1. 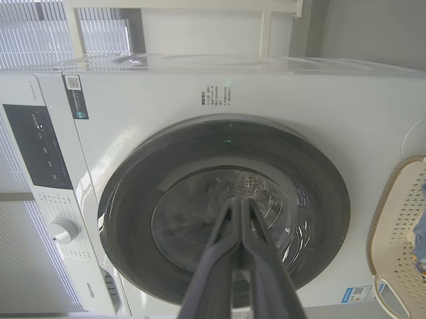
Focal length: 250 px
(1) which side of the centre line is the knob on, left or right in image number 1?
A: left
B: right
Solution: A
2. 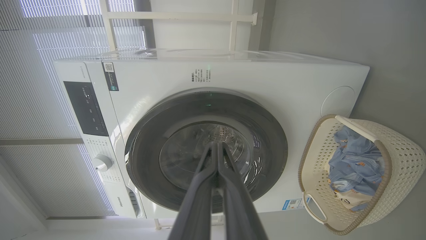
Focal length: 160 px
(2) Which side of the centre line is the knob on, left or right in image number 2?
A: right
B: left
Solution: B
